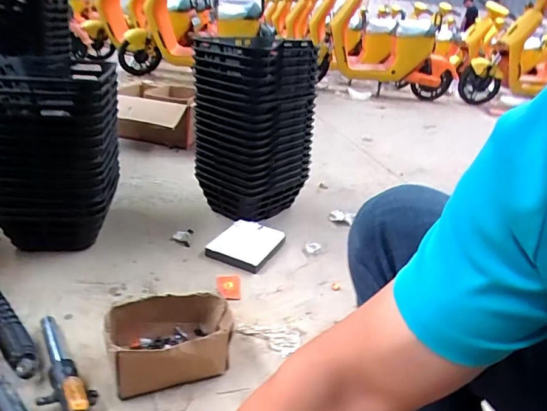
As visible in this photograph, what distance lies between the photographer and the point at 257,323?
0.868m

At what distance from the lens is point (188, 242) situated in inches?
45.03

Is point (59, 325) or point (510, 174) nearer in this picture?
point (510, 174)

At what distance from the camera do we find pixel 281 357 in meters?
0.794

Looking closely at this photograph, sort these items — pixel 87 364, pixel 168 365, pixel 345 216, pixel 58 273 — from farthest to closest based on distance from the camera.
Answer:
pixel 345 216
pixel 58 273
pixel 87 364
pixel 168 365

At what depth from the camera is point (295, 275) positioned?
3.456 feet

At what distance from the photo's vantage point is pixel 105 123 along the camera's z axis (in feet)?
3.186

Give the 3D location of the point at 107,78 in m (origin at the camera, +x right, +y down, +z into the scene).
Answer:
(-0.403, -0.310, 1.007)

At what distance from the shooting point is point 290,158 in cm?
126.8

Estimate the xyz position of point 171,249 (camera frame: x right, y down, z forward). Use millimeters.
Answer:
(-273, 118, 1109)

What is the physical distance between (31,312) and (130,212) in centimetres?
51.6

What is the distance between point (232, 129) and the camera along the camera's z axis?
3.898 feet

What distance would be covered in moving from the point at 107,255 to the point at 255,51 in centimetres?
64.0

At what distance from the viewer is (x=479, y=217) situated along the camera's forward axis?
0.795 ft

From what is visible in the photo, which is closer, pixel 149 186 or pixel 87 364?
pixel 87 364

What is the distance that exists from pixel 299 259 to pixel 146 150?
1.090m

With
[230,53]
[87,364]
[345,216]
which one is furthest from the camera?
[345,216]

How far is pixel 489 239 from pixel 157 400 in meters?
0.626

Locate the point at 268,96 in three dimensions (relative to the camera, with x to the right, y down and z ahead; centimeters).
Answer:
(-1.3, -30.3, 115.0)

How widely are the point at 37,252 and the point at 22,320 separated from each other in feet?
0.912

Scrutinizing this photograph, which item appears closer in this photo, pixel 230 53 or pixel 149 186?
pixel 230 53

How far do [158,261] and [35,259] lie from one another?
0.290 meters

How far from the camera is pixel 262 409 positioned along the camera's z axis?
323 millimetres
